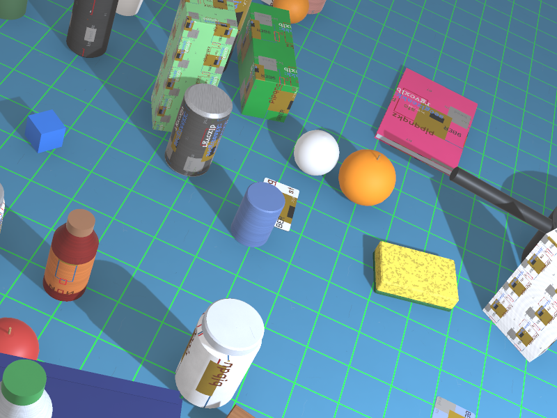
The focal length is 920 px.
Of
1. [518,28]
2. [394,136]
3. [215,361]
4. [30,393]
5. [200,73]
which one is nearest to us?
[30,393]

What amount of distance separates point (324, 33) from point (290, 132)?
0.936ft

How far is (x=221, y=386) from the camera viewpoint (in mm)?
1017

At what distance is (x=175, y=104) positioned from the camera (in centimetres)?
129.5

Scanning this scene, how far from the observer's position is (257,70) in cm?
137.2

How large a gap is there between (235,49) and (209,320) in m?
0.65

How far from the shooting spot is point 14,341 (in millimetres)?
962

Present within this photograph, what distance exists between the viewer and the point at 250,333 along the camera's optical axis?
3.239ft

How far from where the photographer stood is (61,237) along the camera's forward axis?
102.7 centimetres

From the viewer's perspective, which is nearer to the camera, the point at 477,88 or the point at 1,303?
the point at 1,303

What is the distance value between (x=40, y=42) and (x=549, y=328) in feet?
2.73

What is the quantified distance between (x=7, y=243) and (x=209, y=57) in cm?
36.1

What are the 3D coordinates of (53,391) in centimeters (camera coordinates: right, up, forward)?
(-19.8, -16.1, 81.3)

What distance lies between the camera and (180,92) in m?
1.28

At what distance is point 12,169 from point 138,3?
1.332ft

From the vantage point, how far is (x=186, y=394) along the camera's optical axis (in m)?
1.04

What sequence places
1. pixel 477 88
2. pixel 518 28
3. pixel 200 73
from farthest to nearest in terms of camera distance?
pixel 518 28 > pixel 477 88 > pixel 200 73

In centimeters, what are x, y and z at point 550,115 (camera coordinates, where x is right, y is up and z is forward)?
(49.6, 17.1, 168.5)

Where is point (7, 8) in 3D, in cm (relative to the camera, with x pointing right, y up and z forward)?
(-40.0, 29.7, 136.4)

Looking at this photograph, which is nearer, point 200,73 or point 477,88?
point 200,73

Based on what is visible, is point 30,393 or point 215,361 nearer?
point 30,393

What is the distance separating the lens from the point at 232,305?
3.294 ft

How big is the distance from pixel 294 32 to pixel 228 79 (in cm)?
20.4
